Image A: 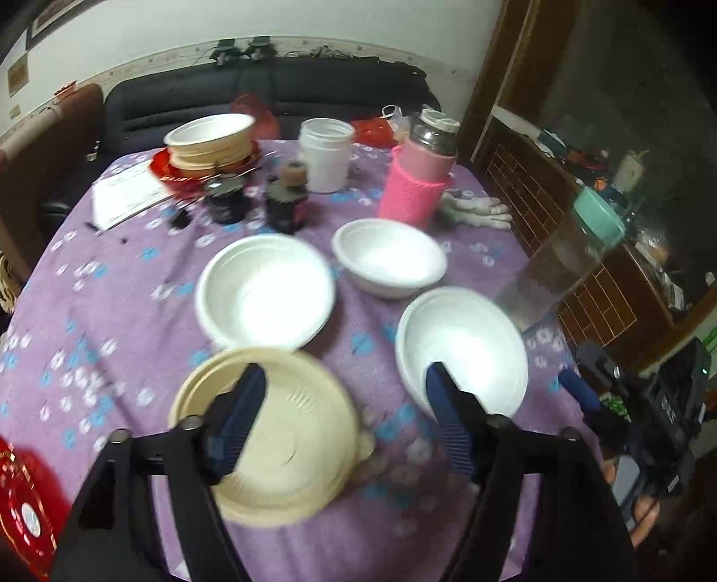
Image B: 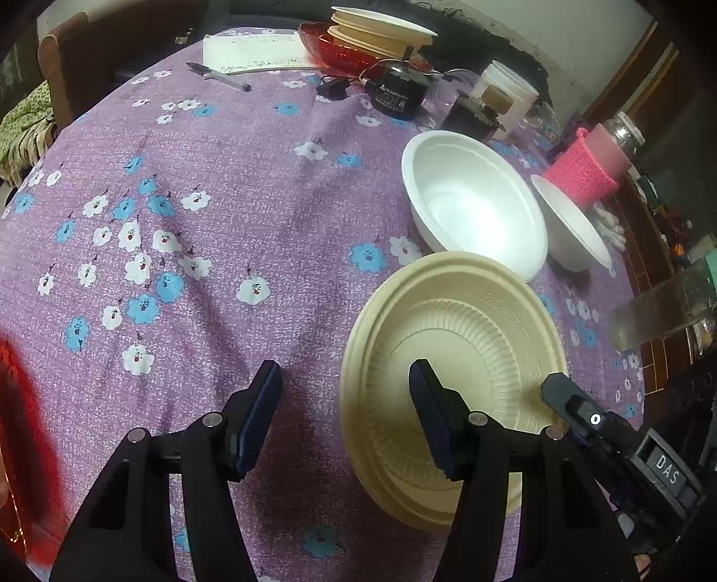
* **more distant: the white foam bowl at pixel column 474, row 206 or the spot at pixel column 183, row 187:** the white foam bowl at pixel column 474, row 206
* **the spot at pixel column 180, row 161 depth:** 0.17 m
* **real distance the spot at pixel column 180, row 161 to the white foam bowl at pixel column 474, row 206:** 0.25 m
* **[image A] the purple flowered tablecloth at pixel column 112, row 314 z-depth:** 0.24 m
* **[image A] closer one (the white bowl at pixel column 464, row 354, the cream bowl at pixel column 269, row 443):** the cream bowl
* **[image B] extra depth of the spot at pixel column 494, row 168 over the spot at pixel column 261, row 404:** 0.11 m
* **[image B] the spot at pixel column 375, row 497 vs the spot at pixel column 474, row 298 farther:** the spot at pixel column 474, row 298
